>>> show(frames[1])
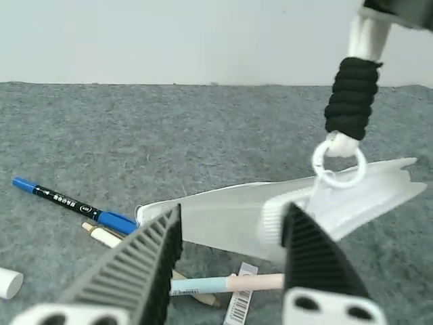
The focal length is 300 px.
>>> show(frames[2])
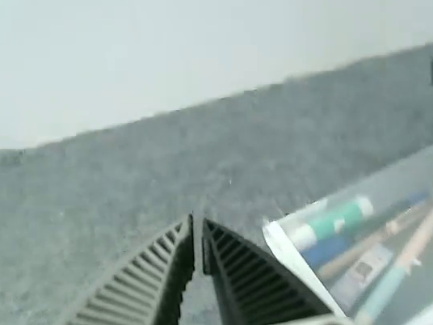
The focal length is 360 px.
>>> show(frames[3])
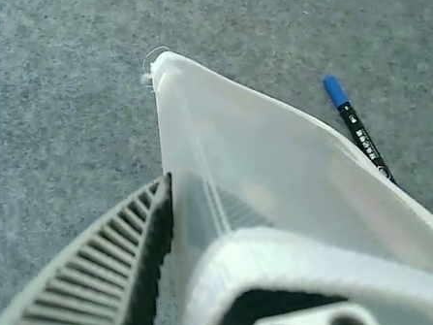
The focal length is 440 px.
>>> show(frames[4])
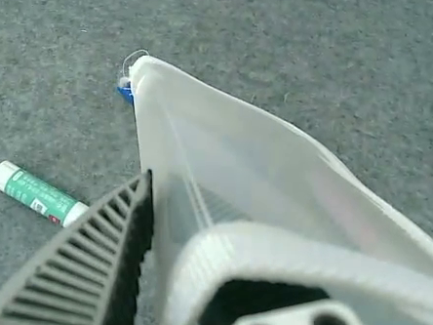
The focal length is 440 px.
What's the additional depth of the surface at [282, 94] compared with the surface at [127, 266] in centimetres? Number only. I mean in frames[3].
24.2

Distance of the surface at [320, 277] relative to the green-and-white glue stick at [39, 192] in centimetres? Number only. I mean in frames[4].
26.0

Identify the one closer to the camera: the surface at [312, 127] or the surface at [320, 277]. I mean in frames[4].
surface at [320, 277]

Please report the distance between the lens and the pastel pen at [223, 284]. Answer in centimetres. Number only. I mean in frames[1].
27.4

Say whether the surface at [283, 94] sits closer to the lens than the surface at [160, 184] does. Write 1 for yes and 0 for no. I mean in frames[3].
0

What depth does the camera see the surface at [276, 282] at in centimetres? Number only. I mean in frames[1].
28.4

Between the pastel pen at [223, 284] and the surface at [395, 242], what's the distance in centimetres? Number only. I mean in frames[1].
22.2

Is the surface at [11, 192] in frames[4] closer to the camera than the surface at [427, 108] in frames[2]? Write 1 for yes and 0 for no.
1

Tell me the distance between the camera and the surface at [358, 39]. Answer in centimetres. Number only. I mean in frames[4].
43.8

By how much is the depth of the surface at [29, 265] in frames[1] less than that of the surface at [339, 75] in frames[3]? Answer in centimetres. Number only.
8.4

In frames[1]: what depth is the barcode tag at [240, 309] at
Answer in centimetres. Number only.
27.0

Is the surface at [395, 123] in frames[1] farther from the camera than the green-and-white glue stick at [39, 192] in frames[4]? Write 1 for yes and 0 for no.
1

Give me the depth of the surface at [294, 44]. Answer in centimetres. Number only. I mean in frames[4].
42.1

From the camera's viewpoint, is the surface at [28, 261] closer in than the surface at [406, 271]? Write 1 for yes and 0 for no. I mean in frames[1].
1

